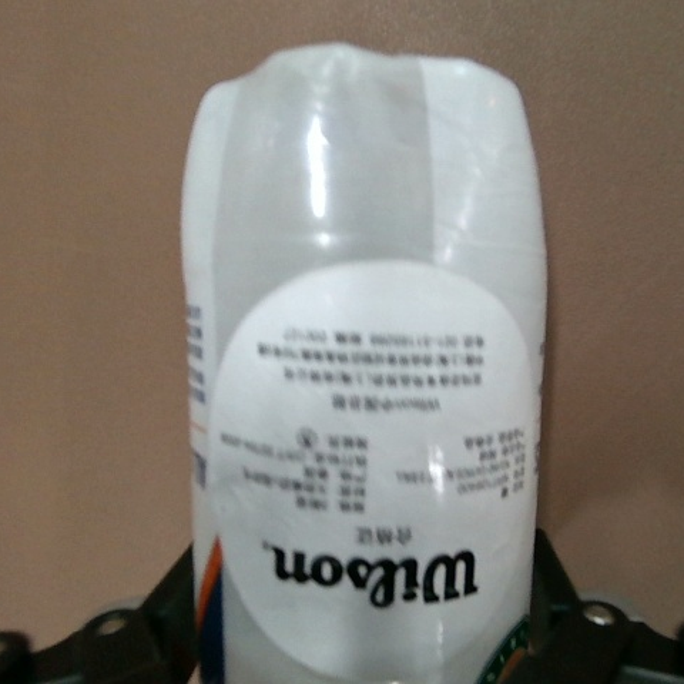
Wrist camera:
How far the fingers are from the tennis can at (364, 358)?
~0.090 m.
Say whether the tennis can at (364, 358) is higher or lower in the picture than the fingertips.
Higher.
